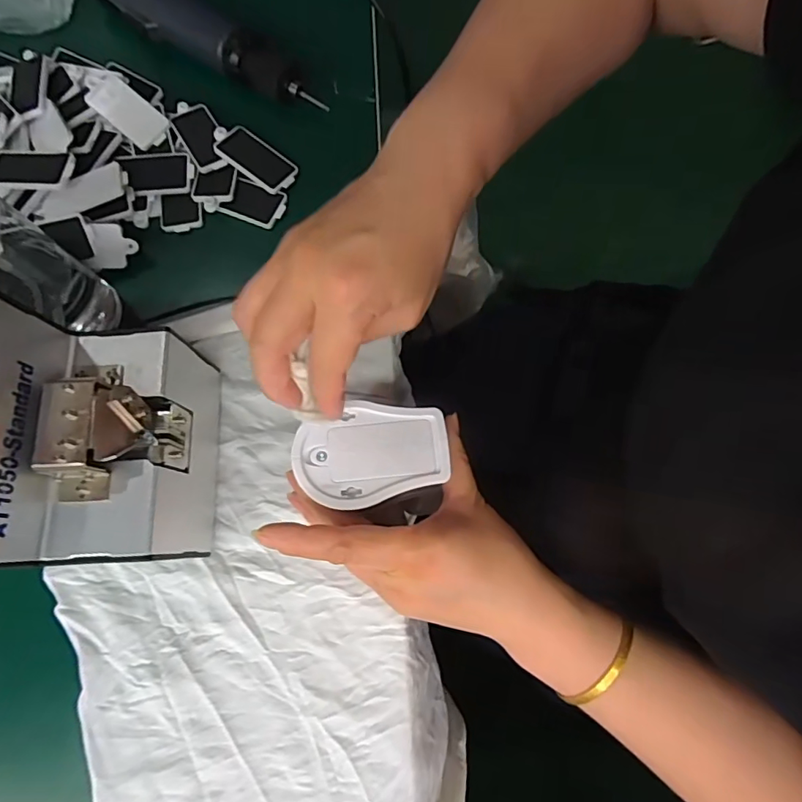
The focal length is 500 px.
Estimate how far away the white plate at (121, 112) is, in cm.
40.0
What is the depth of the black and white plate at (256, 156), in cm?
39.7
